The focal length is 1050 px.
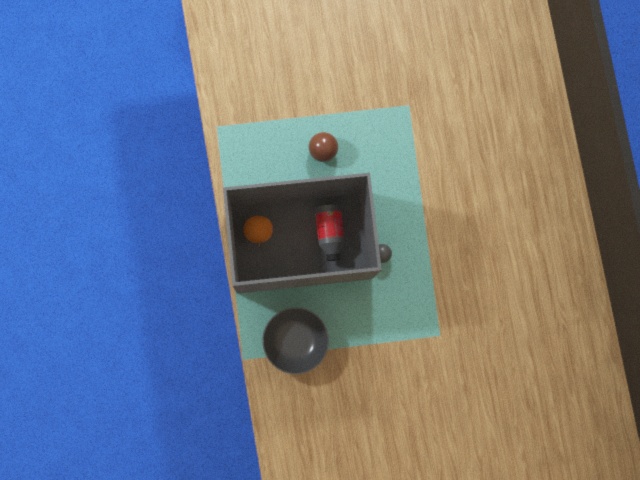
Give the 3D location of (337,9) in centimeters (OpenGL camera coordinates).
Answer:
(4.0, 52.6, -240.1)

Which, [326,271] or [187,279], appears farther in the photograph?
[187,279]

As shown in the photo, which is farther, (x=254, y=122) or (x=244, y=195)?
(x=254, y=122)

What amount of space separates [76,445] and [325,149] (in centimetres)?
117.3

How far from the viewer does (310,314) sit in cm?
227.6

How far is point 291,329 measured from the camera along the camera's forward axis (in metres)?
2.30

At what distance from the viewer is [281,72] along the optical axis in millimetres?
2378

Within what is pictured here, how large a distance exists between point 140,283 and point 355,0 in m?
1.03

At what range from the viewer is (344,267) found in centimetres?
232.6

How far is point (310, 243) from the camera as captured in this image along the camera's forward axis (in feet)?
7.64

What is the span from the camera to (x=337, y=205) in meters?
2.29

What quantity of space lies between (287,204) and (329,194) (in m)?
0.10

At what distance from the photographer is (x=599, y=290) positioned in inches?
92.30

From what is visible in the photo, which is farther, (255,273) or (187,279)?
(187,279)

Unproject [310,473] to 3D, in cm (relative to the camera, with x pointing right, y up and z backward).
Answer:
(-2.1, -50.5, -227.2)

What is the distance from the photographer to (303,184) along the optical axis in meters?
2.15

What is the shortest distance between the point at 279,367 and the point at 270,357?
0.097 ft
